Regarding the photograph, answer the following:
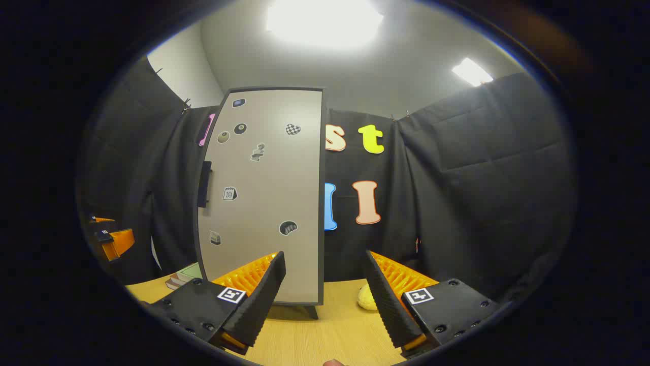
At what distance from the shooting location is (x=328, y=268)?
39.12 inches

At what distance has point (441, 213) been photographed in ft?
2.369

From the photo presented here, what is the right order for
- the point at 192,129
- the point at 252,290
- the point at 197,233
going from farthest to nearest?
1. the point at 192,129
2. the point at 197,233
3. the point at 252,290

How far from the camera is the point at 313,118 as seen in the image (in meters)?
0.463

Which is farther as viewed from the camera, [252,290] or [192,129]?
[192,129]

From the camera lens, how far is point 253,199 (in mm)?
398

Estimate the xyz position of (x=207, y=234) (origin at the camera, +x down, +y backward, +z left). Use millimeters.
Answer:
(153, -356, 336)

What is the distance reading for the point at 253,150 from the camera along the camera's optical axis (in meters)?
0.420

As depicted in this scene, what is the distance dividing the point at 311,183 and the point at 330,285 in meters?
0.745

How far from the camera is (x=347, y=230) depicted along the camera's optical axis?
1.017 metres

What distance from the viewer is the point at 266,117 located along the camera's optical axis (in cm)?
44.4

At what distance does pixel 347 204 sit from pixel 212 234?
81.5 cm

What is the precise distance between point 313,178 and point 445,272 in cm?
90.2

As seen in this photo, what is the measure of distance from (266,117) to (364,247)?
3.297 feet

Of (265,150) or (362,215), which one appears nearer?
(265,150)

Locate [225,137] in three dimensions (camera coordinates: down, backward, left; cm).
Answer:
(-17.2, -41.0, 31.0)

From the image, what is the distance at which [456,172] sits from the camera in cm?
66.5

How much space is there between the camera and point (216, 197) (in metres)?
0.380

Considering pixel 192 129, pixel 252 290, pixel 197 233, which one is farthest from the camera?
pixel 192 129

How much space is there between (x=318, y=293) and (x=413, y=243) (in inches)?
28.46

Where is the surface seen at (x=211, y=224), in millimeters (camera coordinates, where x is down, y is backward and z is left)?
(121, -364, 321)

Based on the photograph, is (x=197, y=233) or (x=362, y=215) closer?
(x=197, y=233)

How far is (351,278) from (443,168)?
1.011 m
